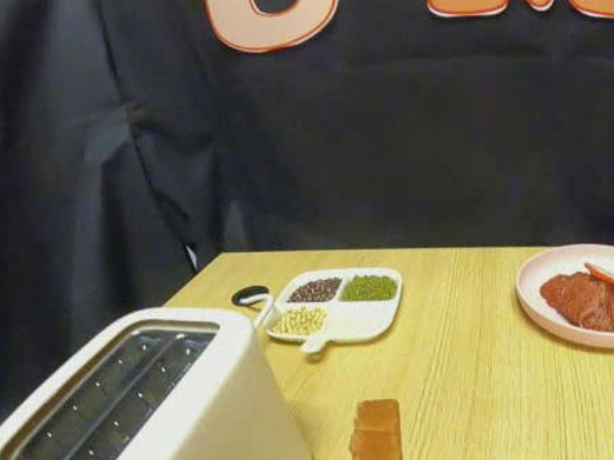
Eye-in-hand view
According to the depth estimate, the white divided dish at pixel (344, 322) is 50.5cm from the camera.
